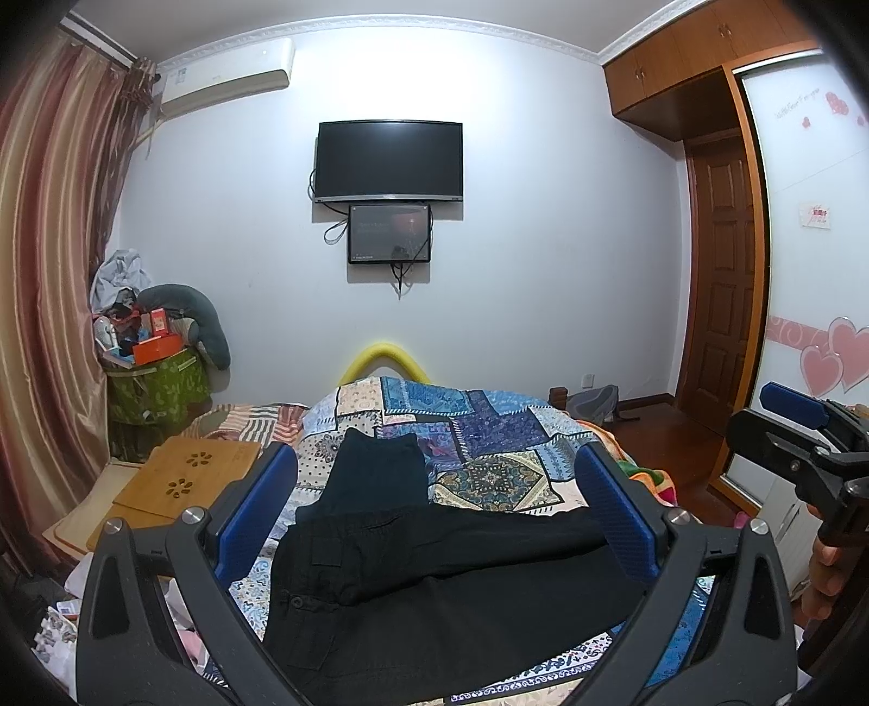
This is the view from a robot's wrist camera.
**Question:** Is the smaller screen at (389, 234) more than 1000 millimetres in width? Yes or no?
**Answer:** No

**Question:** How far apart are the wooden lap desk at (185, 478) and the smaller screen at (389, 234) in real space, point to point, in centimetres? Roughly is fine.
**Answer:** The wooden lap desk at (185, 478) and the smaller screen at (389, 234) are 133 centimetres apart.

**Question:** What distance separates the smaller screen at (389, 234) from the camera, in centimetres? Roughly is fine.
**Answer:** The distance between the lens and the smaller screen at (389, 234) is 153 centimetres.

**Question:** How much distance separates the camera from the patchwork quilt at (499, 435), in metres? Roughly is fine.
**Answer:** The patchwork quilt at (499, 435) sits 0.82 metres from the camera.

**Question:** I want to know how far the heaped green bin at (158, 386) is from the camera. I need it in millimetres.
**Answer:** From where the picture was taken, the heaped green bin at (158, 386) is about 1115 millimetres away.

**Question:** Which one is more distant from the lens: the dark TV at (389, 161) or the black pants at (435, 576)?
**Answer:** Of the two, the dark TV at (389, 161) and the black pants at (435, 576), the farther is the dark TV.

